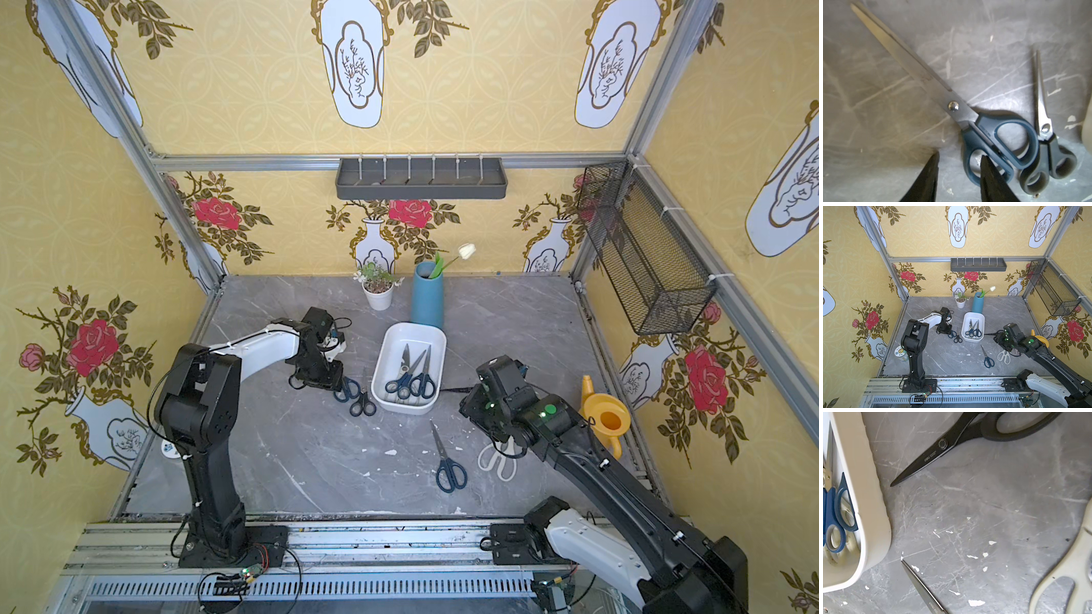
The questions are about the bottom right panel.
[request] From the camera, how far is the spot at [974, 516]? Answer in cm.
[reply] It's roughly 22.2 cm from the lens.
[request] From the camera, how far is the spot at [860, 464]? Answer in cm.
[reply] It's roughly 21.0 cm from the lens.
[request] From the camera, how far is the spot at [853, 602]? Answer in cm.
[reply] It's roughly 27.3 cm from the lens.
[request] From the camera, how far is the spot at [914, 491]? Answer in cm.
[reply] It's roughly 23.9 cm from the lens.
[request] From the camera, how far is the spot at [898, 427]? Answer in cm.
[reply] It's roughly 24.0 cm from the lens.
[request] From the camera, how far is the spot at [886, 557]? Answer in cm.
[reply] It's roughly 25.3 cm from the lens.
